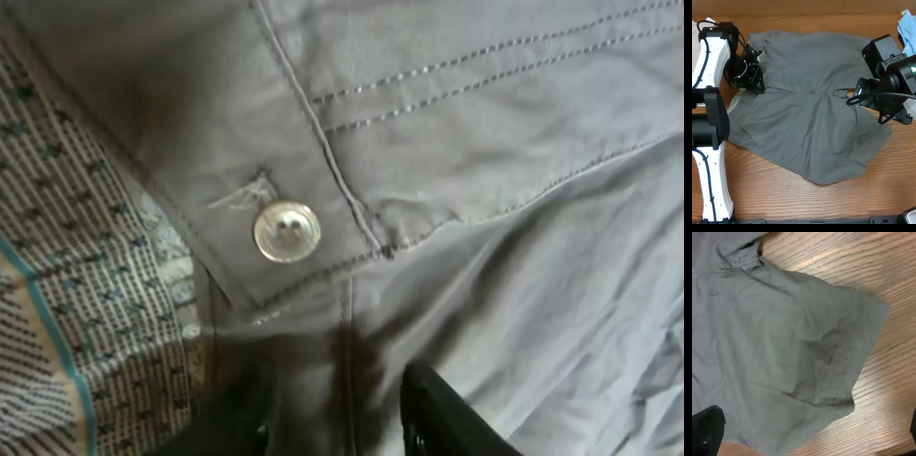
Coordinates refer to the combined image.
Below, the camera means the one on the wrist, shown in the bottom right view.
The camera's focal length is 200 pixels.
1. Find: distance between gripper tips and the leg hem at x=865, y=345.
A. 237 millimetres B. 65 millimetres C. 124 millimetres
A.
